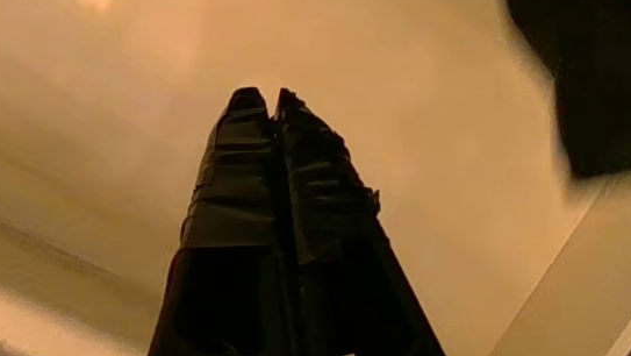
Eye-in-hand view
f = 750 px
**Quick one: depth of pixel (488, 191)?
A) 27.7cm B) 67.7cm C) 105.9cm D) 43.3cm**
D) 43.3cm

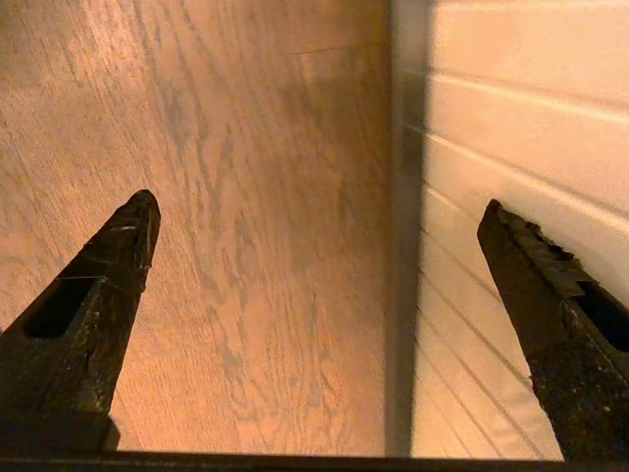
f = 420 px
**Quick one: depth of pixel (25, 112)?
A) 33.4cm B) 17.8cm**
A) 33.4cm

